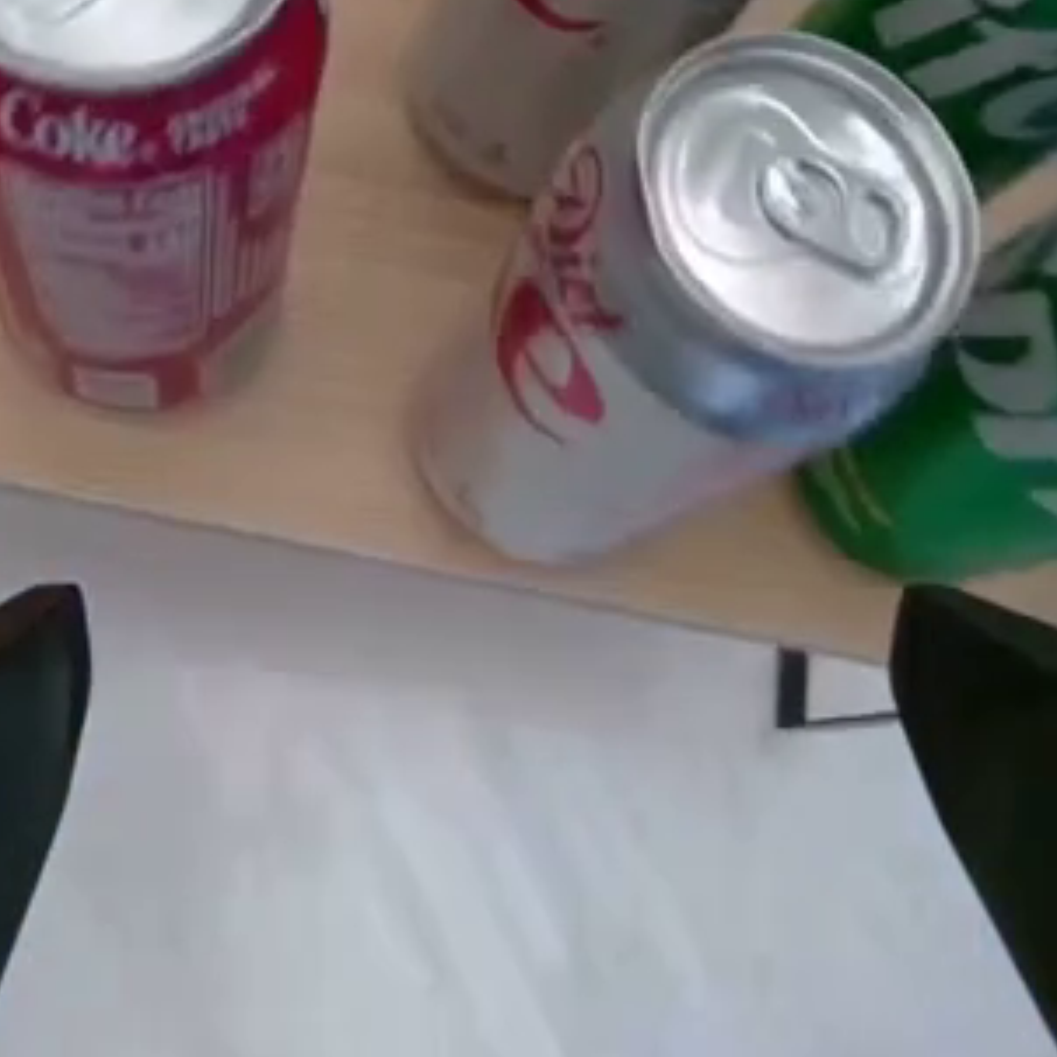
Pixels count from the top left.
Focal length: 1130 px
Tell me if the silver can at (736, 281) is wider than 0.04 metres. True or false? true
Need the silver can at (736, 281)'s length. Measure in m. about 0.117 metres
